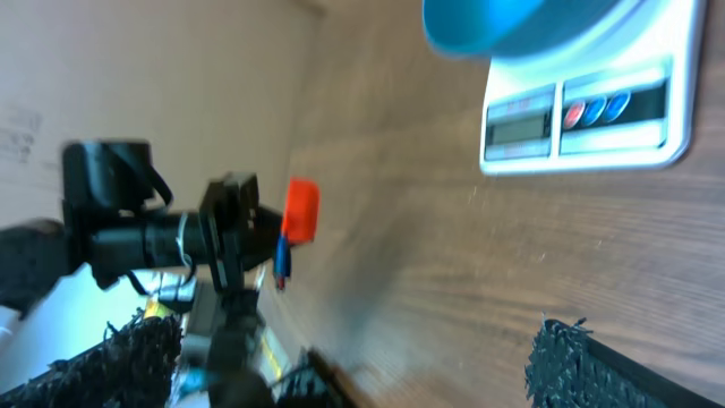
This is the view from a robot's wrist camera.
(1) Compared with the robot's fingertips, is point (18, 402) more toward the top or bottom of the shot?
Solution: Point (18, 402) is nearer the bottom of the shot than the robot's fingertips.
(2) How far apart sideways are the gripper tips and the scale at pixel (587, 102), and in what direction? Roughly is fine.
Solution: Just about 16 centimeters right.
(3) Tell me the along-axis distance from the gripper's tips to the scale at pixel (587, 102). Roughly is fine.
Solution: 19 centimeters.
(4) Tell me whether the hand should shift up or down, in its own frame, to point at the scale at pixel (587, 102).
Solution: The gripper should go up.
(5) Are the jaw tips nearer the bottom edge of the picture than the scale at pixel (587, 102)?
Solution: Yes.
